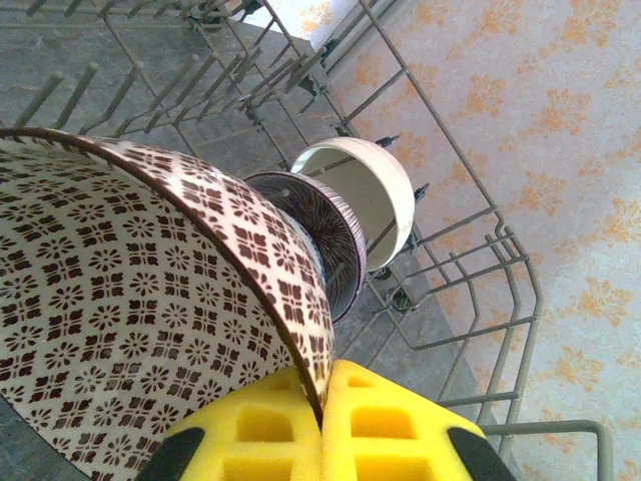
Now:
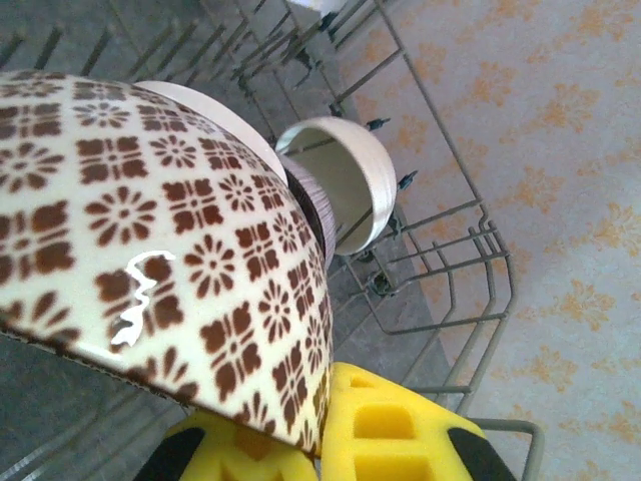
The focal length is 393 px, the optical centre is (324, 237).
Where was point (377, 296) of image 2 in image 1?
[397, 312]
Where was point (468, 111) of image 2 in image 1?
[464, 124]
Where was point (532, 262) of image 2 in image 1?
[544, 263]
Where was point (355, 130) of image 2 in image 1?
[369, 147]
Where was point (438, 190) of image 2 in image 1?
[442, 203]
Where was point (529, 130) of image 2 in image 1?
[526, 137]
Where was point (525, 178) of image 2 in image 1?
[528, 183]
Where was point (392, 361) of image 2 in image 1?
[419, 376]
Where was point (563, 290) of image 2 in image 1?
[578, 288]
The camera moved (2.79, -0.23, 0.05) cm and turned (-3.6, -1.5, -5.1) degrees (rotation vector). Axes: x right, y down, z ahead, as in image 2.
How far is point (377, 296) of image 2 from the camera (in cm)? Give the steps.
Match in image 1: (397, 312)
Lens distortion: small
Corrected for the turn = (397, 312) rotated by (3.6, 1.5, 5.1) degrees = (401, 294)
Shift in x = 401 - 377 = 24 px
Pixels from centre = 401 - 324 = 77 px
Depth = (focal length * move right - pixels from centre * move ahead) / shift = (393 * 2.79 - 77 * 0.05) / 24 = (1096.47 - 3.85) / 24 = 1092.62 / 24 = 45.5 cm
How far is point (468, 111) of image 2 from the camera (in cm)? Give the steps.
Match in image 1: (464, 124)
Lens distortion: small
Corrected for the turn = (464, 124) rotated by (3.6, 1.5, 5.1) degrees = (490, 109)
Shift in x = 490 - 468 = 22 px
Pixels from centre = 490 - 324 = 166 px
Depth = (focal length * move right - pixels from centre * move ahead) / shift = (393 * 2.79 - 166 * 0.05) / 22 = (1096.47 - 8.3) / 22 = 1088.17 / 22 = 49.5 cm
